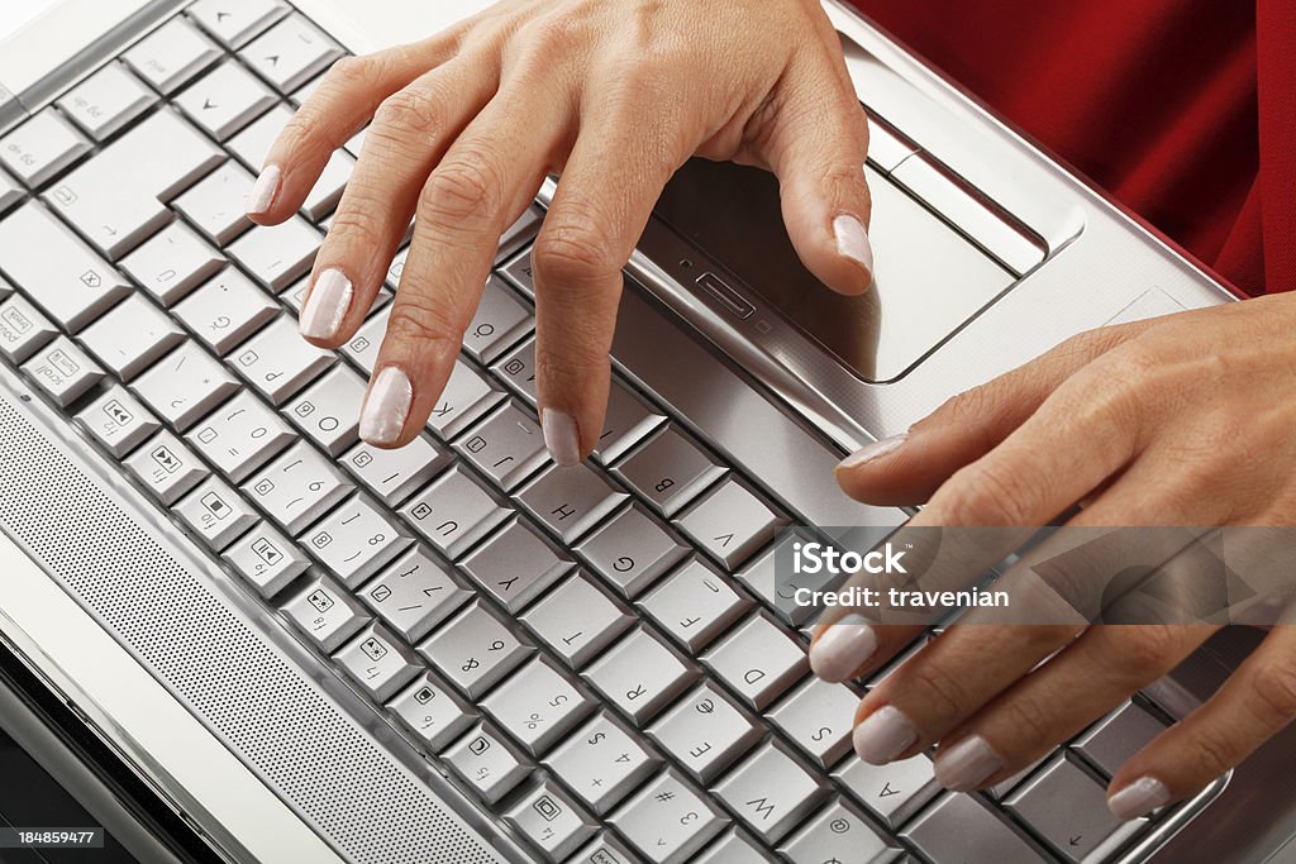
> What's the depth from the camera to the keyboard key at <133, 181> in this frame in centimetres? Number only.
46.9
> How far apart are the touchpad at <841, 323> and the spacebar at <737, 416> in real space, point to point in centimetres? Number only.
3.4
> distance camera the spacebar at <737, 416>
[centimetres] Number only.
44.2
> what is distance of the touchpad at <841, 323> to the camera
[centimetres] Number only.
45.3
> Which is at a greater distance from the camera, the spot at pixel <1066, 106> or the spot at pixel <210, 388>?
spot at pixel <1066, 106>
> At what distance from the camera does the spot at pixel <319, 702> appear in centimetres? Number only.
42.7
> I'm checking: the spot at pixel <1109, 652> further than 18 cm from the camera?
Yes
